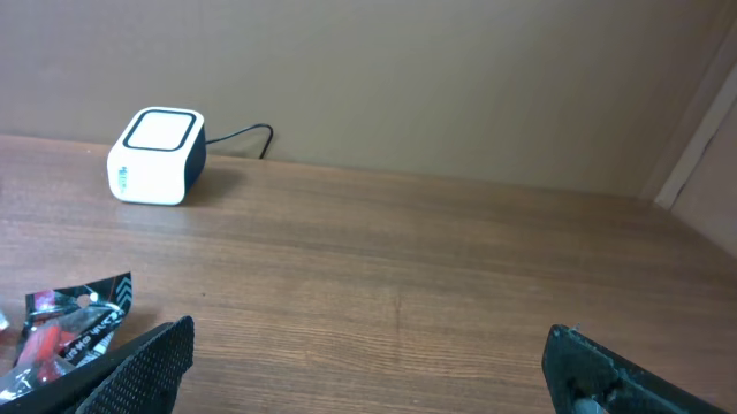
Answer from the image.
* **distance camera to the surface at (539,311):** 37.2 cm
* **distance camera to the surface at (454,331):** 33.5 cm
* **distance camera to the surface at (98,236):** 39.4 cm
